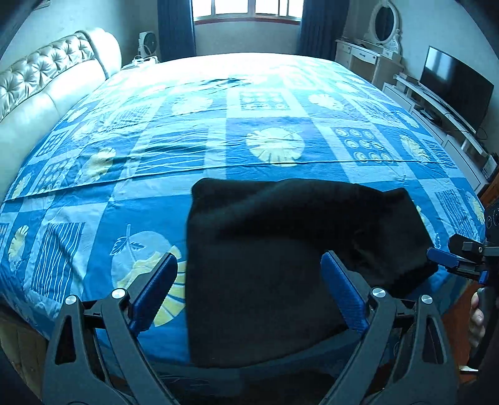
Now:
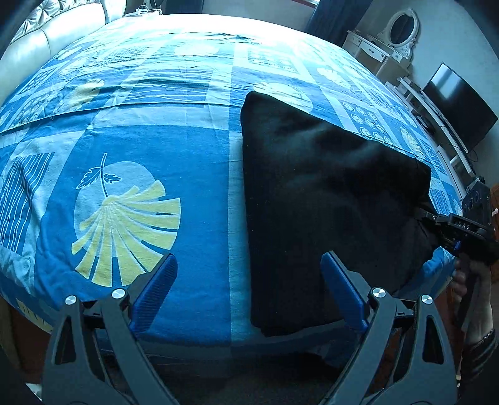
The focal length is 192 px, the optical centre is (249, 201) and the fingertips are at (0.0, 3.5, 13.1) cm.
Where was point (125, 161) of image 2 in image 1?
[145, 231]
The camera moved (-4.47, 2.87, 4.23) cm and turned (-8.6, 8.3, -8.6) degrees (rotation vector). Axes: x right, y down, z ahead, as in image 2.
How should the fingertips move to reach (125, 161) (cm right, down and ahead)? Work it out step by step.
Same point in image 1: (145, 231)
Lens distortion: too large to triangulate
Estimated depth ≈ 18.6 cm
Right of the camera ≈ -14.4 cm
Down from the camera ≈ -4.7 cm
Offset = (right, down, depth) − fingertips = (-14.4, -4.7, 18.6) − (0.0, 3.5, 13.1) = (-14.4, -8.2, 5.5) cm
Would the fingertips close on that exact spot? no
